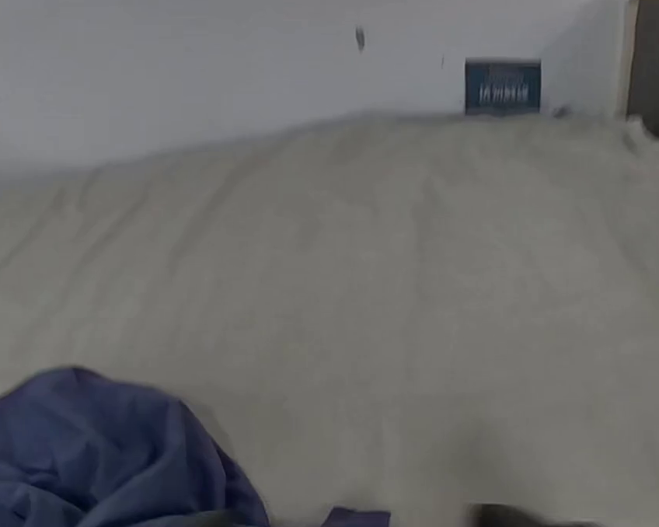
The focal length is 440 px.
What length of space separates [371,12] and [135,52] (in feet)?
1.80

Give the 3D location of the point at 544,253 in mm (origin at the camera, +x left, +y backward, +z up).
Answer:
(-202, -385, 13)

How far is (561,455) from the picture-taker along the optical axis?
0.22 m

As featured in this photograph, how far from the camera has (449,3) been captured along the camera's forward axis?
0.82 meters

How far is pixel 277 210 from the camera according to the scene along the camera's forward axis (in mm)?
539

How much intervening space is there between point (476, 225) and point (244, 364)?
0.902 feet

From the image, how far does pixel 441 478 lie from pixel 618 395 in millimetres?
138

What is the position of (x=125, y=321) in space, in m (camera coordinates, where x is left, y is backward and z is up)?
(0.196, -0.393, -0.051)

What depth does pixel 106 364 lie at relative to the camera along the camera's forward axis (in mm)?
346

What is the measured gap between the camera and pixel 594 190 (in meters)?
0.48

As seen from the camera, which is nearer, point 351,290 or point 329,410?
point 329,410

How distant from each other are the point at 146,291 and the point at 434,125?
1.956 feet

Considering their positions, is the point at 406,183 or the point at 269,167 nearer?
the point at 406,183

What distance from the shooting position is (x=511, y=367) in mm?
284

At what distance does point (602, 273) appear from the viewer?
0.35 meters

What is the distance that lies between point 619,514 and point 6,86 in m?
1.48

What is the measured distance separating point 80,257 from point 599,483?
596 mm

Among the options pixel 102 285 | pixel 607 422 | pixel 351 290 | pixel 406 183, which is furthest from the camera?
pixel 406 183

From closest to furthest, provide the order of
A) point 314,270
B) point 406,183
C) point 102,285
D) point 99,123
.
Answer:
point 314,270, point 102,285, point 406,183, point 99,123

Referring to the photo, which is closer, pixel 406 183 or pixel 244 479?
pixel 244 479

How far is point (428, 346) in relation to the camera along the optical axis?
1.031 ft

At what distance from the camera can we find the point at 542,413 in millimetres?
248

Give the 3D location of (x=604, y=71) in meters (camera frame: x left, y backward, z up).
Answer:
(-0.618, -0.834, 0.466)
